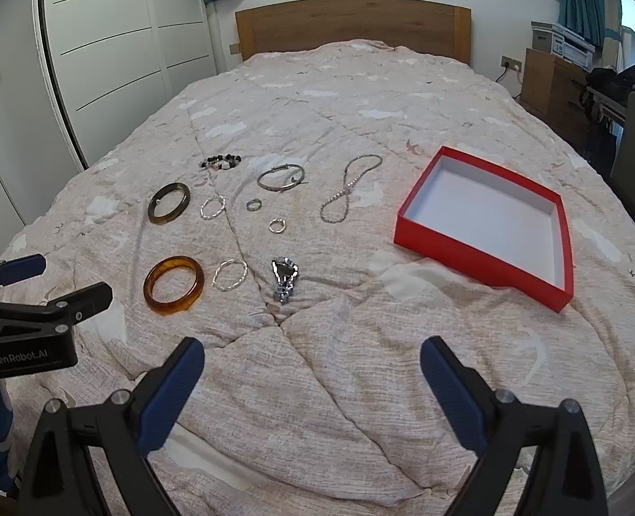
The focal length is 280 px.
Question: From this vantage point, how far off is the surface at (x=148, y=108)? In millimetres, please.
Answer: 1134 mm

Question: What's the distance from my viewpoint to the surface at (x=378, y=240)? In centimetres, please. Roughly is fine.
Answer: 29 cm

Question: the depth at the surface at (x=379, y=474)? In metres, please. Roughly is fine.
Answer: 0.14 m

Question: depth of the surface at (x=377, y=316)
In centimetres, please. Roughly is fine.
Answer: 22 cm

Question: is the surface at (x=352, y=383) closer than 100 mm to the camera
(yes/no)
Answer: no

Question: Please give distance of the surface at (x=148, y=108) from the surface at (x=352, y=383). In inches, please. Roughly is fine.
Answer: 64 in

